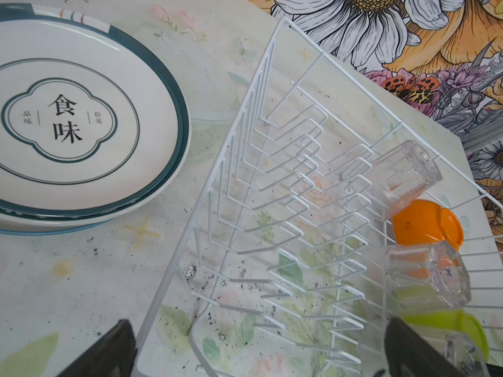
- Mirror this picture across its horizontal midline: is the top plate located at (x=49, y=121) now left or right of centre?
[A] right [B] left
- B
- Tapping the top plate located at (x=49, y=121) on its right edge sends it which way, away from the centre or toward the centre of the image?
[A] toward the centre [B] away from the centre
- B
